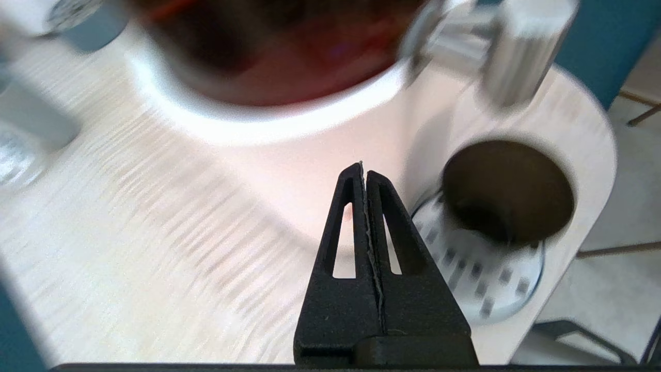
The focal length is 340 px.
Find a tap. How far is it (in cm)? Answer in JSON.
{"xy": [494, 42], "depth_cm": 13.8}
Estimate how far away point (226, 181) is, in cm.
44.7
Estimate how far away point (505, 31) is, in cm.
12.8
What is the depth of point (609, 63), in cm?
73.8
